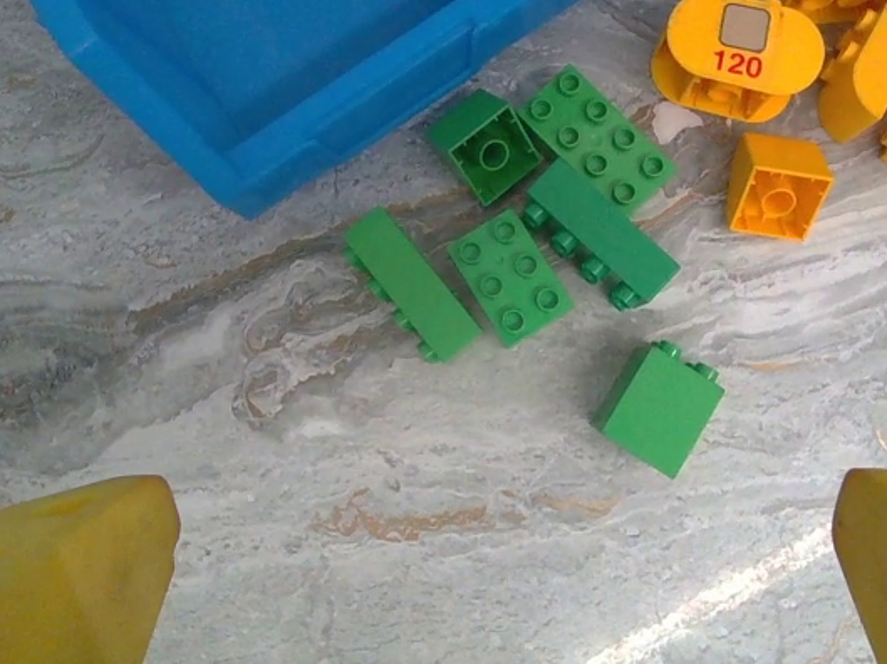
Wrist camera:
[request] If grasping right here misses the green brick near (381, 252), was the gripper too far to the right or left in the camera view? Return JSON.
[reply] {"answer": "right"}
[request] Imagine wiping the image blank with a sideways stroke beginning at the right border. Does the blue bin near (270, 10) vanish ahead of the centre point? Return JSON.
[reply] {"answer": "no"}
